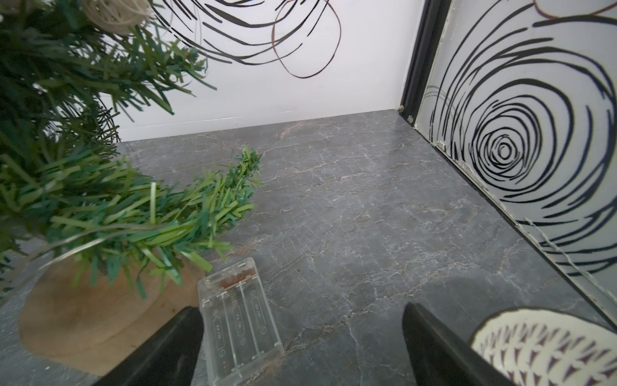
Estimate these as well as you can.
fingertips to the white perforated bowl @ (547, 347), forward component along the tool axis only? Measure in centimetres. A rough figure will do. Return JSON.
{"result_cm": 1}

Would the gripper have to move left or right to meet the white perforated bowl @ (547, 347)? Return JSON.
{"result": "right"}

